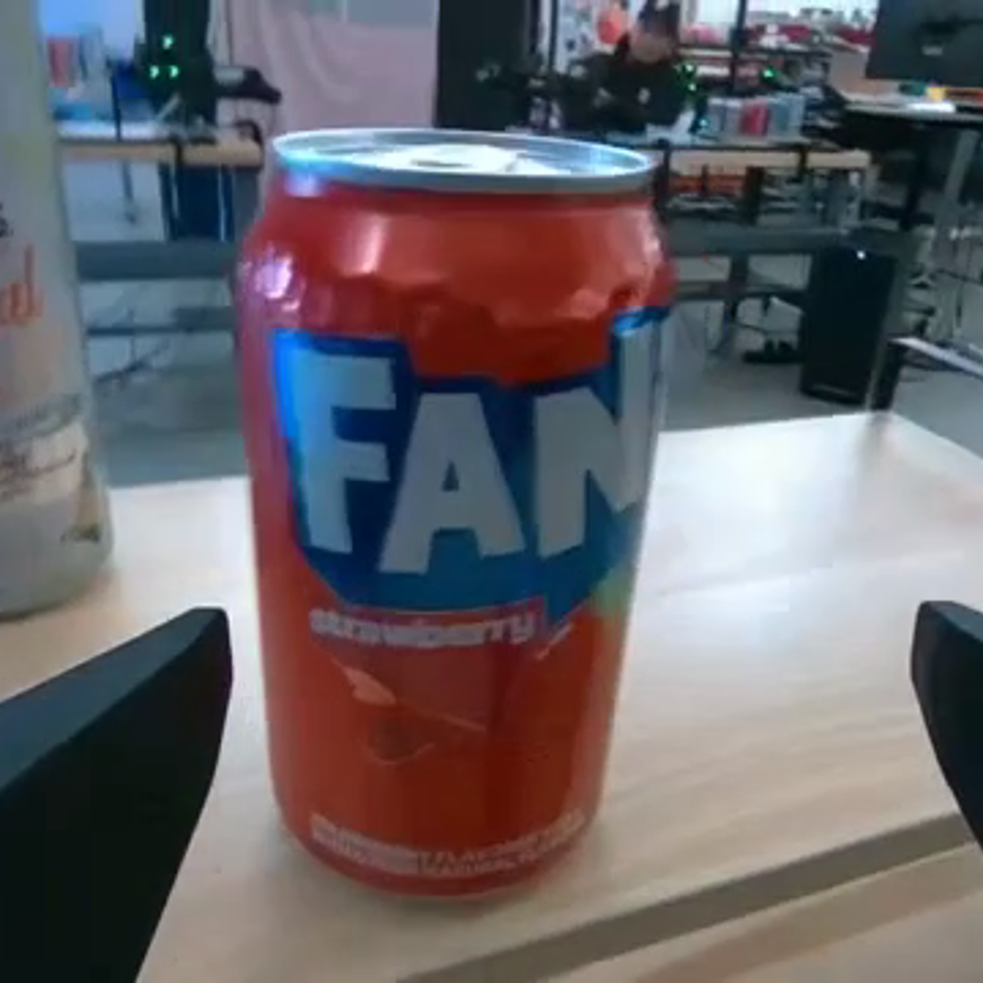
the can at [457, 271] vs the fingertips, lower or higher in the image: higher
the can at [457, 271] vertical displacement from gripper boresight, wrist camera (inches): up by 1.7
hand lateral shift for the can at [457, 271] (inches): left by 0.6
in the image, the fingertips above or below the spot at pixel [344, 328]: below
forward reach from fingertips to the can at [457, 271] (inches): 0.6
